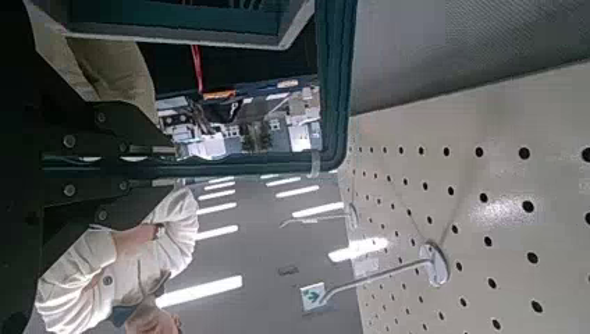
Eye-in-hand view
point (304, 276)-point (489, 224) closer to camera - Point (489, 224)
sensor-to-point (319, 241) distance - 359 cm
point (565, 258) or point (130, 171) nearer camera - Point (130, 171)
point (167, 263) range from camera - 106 cm
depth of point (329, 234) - 367 cm
